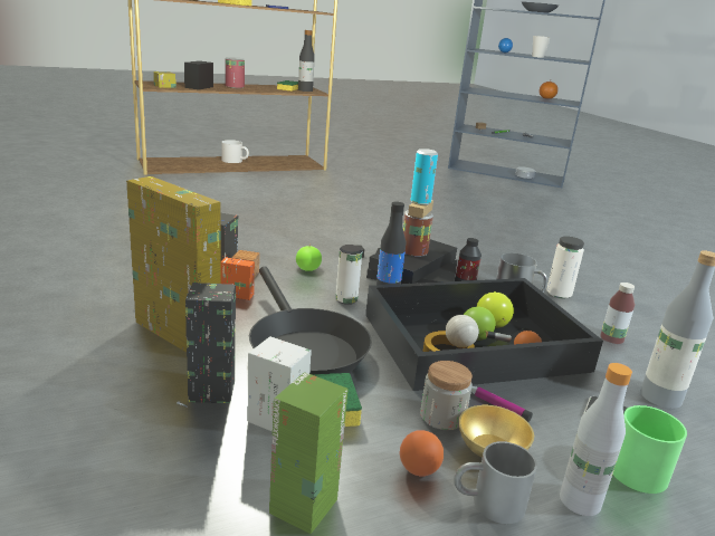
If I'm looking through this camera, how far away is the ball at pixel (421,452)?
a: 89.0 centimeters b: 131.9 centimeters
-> a: 89.0 centimeters
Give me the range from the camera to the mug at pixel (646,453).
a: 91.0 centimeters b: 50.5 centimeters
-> a: 91.0 centimeters
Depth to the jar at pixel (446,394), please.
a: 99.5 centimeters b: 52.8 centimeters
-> a: 99.5 centimeters
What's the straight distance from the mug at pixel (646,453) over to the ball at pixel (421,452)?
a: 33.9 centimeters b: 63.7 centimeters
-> a: 33.9 centimeters
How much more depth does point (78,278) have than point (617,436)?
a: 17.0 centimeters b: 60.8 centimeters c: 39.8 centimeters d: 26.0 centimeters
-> b: 60.8 centimeters
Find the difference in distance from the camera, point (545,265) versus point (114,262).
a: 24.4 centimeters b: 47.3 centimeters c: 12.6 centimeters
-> a: 24.4 centimeters
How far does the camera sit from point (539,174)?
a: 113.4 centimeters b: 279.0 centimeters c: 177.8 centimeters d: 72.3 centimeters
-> b: 279.0 centimeters
